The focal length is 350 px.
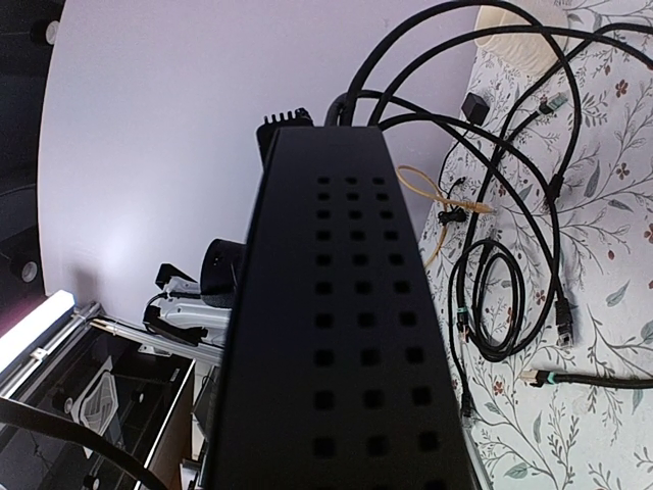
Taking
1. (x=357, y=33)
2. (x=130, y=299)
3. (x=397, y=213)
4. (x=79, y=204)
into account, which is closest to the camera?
(x=397, y=213)

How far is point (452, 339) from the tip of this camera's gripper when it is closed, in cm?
38.9

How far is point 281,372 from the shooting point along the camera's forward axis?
4.3 centimetres

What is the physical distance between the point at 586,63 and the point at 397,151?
42.9cm

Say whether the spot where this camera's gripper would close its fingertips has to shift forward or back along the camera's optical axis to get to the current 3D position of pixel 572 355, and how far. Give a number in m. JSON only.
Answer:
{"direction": "forward", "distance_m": 0.131}

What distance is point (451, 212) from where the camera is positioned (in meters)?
0.528

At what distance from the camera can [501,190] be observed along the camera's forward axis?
1.326 ft

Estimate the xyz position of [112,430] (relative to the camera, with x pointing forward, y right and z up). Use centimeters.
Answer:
(387.3, -312.4, -270.7)

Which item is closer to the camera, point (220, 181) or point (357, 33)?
point (357, 33)

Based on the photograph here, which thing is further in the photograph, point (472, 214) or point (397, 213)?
point (472, 214)

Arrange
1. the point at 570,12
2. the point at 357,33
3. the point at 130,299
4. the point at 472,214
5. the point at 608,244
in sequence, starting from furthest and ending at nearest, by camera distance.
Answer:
the point at 130,299, the point at 357,33, the point at 472,214, the point at 570,12, the point at 608,244

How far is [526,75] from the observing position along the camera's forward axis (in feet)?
1.215

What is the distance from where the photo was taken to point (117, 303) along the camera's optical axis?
2.618 ft

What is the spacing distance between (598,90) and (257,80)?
0.570 metres

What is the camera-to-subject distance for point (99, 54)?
0.570m

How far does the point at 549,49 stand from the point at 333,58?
0.412 m

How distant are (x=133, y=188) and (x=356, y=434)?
0.798 m

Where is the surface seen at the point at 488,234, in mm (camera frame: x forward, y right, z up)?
(415, 206, 12)

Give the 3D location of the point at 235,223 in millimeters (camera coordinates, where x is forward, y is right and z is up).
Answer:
(720, -197, 43)

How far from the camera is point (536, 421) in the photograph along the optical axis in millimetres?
240

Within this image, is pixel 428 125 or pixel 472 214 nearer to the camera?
pixel 472 214

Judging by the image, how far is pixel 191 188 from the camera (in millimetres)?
692

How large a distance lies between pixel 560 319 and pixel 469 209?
24.2 centimetres

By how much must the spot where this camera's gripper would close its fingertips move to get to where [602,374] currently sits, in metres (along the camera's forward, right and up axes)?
(0.094, 0.200, -0.044)

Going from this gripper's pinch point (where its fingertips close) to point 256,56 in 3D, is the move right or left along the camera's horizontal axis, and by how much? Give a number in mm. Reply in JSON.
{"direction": "left", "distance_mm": 140}

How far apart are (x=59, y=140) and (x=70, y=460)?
4.627m

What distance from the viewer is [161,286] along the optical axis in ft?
1.440
